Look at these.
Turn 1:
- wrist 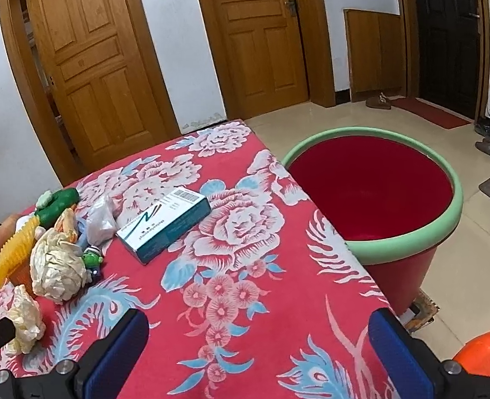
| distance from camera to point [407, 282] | 0.9 feet. |
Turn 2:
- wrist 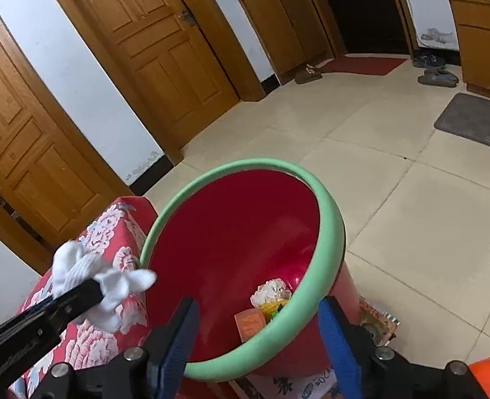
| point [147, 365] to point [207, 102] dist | 7.7 feet. |
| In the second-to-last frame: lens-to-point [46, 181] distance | 5.3 feet. |
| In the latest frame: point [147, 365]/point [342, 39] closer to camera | Point [147, 365]. |
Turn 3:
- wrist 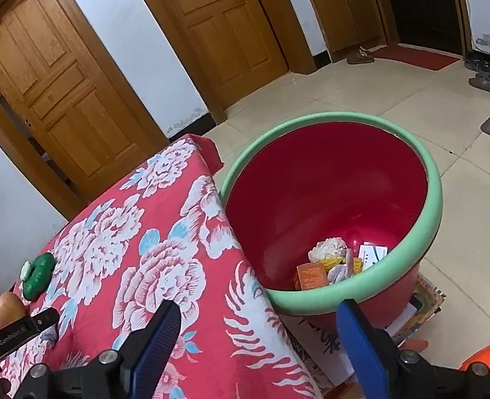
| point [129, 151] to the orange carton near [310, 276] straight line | 6.4 feet. |
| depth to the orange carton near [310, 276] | 1.3 feet. |
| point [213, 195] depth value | 0.9 feet. |
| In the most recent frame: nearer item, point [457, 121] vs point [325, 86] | Point [457, 121]. |
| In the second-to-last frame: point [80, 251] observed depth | 0.6 feet. |
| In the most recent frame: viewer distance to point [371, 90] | 4.8 feet. |
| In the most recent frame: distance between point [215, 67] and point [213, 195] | 6.5 feet. |
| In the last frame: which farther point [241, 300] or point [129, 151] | Point [129, 151]. |
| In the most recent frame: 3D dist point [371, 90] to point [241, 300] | 5.6 feet. |
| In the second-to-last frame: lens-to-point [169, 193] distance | 5.5 feet. |
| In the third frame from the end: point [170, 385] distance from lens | 0.4 feet. |
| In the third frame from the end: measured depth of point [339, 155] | 1.3 feet. |
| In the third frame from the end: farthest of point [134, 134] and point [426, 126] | Point [134, 134]. |
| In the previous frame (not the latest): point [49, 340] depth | 0.3 feet. |
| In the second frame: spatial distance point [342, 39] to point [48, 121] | 8.8 feet. |
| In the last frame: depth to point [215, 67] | 6.4 feet. |
